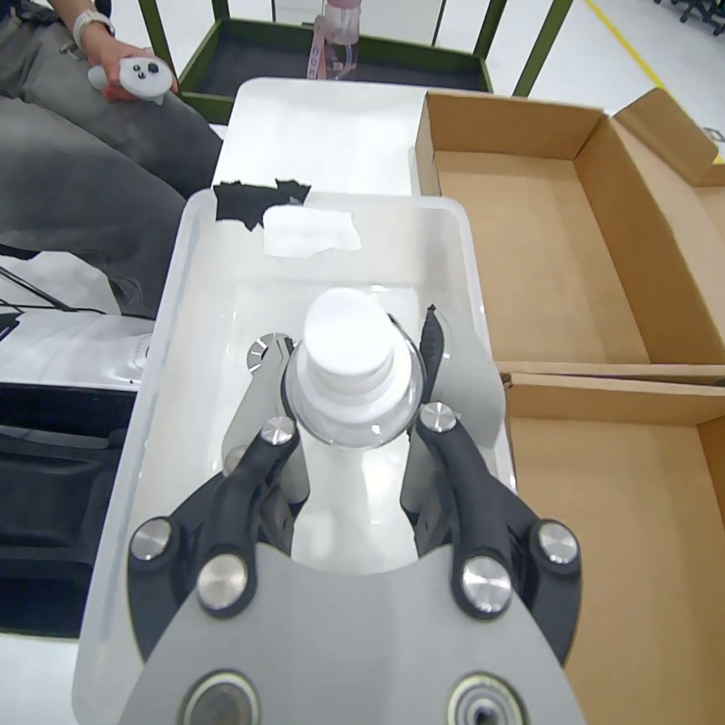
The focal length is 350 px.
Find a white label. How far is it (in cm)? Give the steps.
Position in the image: (314, 231)
Edges: (263, 232), (356, 232)
Span in the image = 356 − 263 = 93 px
True span ≈ 7.2 cm
Depth = focal length × true span ÷ span in the image = 350 × 7.2 ÷ 93 = 27.1 cm
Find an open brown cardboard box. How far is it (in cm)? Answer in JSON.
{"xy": [634, 554], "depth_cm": 24.6}
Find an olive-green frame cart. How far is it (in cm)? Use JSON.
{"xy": [256, 64], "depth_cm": 79.7}
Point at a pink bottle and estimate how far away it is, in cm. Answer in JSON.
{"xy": [333, 18], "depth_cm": 66.2}
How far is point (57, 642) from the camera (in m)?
0.367
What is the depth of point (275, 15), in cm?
151.0
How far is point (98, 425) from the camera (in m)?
0.578
